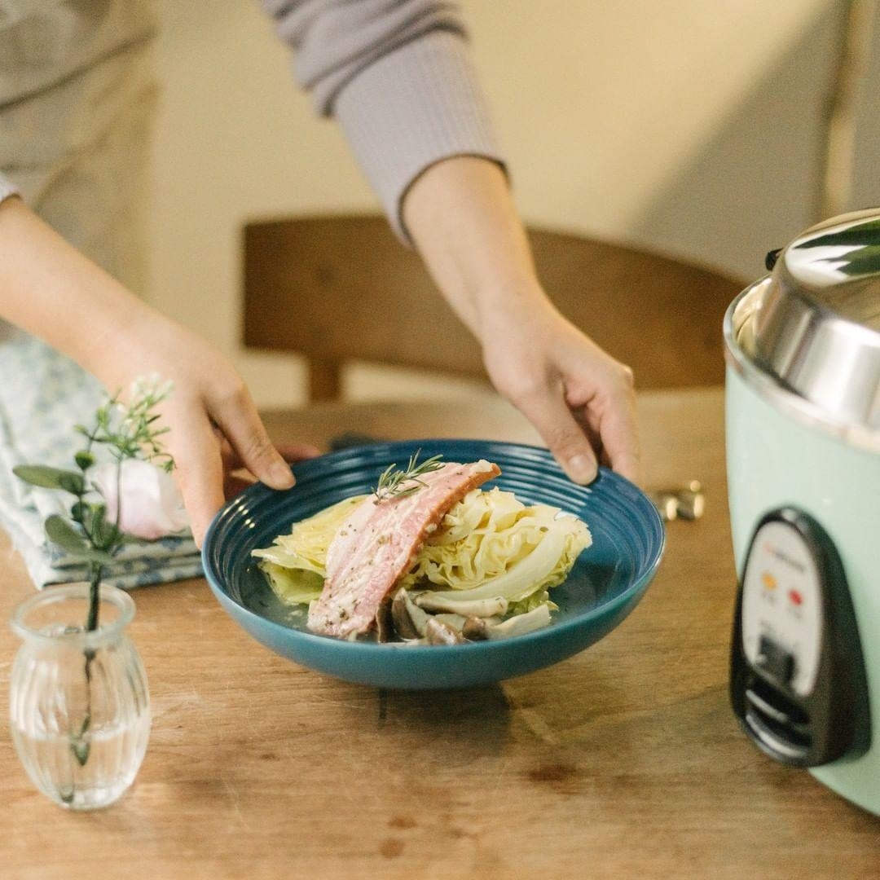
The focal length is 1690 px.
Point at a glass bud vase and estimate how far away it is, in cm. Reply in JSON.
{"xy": [78, 696], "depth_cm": 70.8}
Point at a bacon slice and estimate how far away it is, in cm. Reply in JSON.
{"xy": [385, 547], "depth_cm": 78.1}
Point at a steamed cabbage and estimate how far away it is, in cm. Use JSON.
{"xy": [449, 553], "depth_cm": 80.9}
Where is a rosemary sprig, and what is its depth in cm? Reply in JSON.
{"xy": [405, 476], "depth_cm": 82.9}
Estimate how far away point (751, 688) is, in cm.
73.7
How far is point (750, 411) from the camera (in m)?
0.710
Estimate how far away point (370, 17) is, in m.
1.092
